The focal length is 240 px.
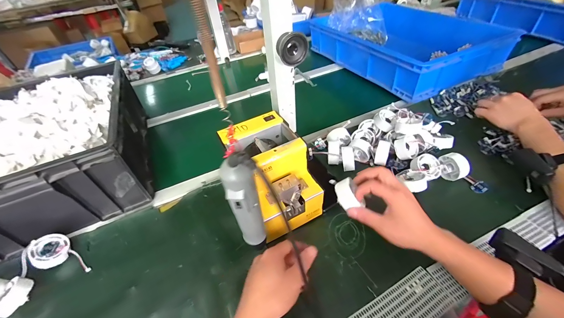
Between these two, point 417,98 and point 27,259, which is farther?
point 417,98

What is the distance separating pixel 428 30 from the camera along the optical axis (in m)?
0.918

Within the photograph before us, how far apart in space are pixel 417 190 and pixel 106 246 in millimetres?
614

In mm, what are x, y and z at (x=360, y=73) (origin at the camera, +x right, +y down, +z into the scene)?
(281, -304, 848)

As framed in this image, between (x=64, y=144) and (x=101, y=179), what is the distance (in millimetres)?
118

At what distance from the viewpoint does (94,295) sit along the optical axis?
39.8 centimetres

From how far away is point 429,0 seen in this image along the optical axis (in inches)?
54.45

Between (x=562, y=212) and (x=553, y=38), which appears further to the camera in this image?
(x=553, y=38)

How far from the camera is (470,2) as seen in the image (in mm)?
1122

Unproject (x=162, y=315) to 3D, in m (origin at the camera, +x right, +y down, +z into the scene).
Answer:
(-0.185, 0.242, 0.367)

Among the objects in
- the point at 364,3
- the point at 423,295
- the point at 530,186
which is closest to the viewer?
the point at 423,295

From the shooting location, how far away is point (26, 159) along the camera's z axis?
0.444m

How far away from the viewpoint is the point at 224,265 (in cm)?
41.1

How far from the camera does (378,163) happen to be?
0.523m

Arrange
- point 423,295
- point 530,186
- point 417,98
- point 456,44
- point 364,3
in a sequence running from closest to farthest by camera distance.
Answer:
point 423,295, point 530,186, point 417,98, point 456,44, point 364,3

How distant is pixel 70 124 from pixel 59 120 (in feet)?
0.094

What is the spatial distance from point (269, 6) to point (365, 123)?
14.03 inches

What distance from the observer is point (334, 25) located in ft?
3.334

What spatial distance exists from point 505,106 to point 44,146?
978 mm

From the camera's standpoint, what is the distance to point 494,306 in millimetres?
305

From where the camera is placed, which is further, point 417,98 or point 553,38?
point 553,38

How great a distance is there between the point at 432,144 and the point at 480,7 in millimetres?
1034

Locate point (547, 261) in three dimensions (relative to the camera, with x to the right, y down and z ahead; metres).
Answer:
(0.344, 0.132, 0.307)
